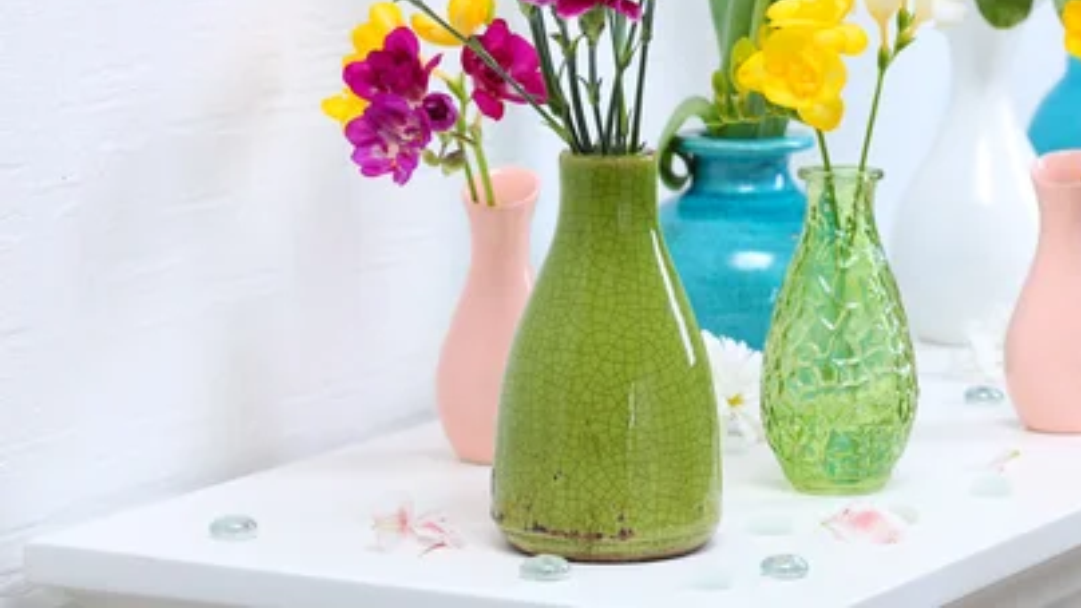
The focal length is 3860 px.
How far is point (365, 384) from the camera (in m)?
2.27
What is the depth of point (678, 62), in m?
2.50
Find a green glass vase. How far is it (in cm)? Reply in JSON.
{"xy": [608, 384], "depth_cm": 198.7}
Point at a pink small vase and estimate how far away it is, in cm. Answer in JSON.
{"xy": [488, 314], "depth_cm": 217.5}
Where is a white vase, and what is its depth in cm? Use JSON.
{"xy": [969, 199], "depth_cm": 250.9}
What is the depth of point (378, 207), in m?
2.27
